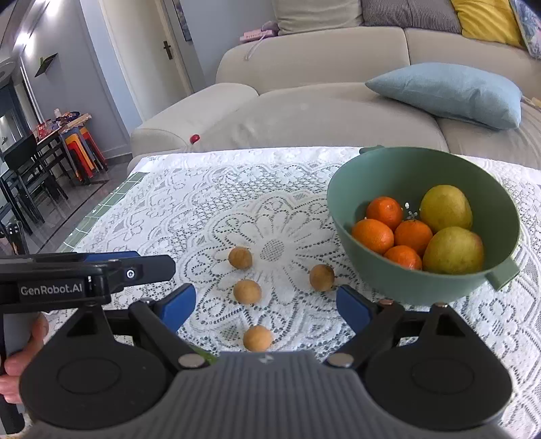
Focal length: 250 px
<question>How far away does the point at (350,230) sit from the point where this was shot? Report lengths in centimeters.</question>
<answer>About 27.1 centimeters.</answer>
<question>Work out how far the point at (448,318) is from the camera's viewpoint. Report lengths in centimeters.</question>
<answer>6.9 centimeters.</answer>
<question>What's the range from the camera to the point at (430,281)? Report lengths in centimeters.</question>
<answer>Close to 14.2 centimeters.</answer>
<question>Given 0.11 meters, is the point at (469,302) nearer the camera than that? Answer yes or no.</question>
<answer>No</answer>
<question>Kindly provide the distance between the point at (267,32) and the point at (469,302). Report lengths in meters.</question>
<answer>Somewhere around 1.411 meters.</answer>
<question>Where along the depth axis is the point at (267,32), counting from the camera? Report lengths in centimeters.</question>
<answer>Close to 104.3 centimeters.</answer>
